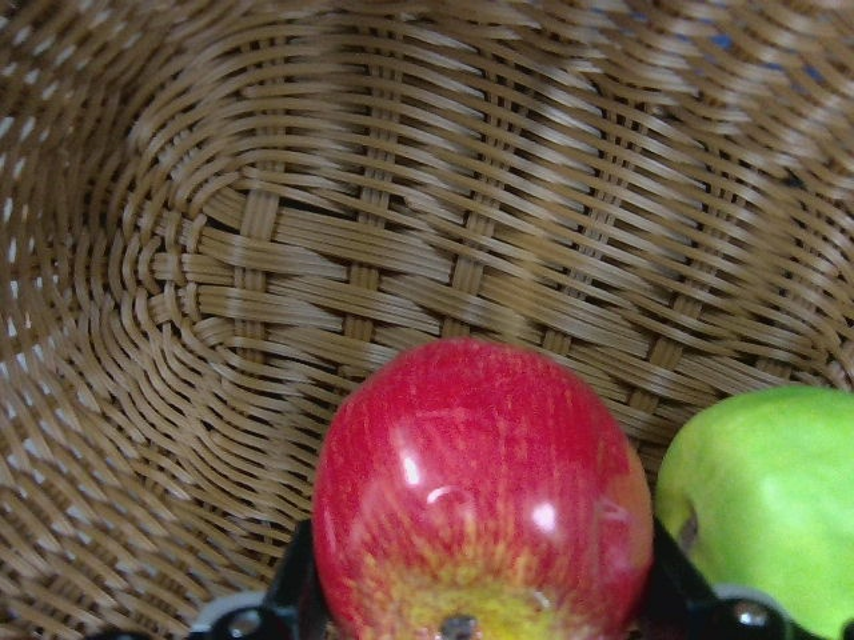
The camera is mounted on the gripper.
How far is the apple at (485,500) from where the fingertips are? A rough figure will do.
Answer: 47 mm
